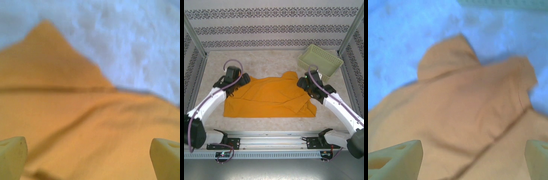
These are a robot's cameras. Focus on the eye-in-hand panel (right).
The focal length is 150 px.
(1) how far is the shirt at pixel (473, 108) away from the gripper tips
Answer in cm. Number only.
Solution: 17.1
